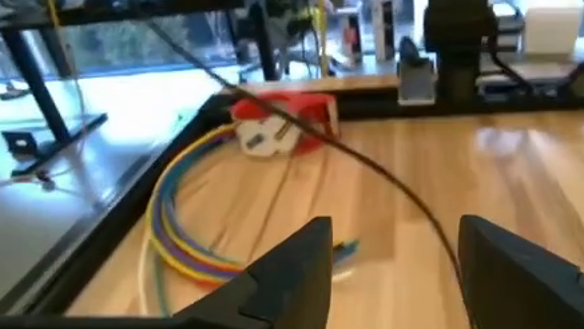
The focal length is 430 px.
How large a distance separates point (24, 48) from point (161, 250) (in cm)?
261.6

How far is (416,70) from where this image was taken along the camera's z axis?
2.165ft

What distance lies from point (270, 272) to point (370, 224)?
0.345 metres

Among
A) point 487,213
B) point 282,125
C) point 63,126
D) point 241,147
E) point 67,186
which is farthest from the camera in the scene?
point 63,126

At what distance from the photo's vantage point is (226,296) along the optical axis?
6.7cm

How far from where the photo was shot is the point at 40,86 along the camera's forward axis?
2.683 metres

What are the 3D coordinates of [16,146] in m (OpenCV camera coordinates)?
(-1.620, -0.107, 2.777)

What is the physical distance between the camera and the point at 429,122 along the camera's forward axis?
56.3 centimetres

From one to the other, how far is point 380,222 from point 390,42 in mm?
3079

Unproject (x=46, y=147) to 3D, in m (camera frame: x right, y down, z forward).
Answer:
(-1.432, -0.098, 2.731)

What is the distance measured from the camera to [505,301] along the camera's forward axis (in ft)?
0.229

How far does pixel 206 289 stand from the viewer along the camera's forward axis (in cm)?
37.6

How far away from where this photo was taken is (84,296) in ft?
1.304

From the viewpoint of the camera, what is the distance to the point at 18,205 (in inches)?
89.75

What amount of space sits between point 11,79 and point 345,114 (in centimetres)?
395.5

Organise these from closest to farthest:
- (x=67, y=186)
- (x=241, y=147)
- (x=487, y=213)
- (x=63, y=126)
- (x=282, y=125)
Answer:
(x=487, y=213) < (x=282, y=125) < (x=241, y=147) < (x=67, y=186) < (x=63, y=126)

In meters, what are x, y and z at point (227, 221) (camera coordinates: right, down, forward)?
(-0.064, 0.058, 0.454)

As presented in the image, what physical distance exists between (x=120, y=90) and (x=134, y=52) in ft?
1.030

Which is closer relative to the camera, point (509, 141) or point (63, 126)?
point (509, 141)

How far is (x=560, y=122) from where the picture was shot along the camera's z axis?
0.504m

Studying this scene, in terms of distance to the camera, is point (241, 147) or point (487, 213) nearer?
point (487, 213)

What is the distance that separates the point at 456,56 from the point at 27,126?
3181 mm

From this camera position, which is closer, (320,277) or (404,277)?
(320,277)
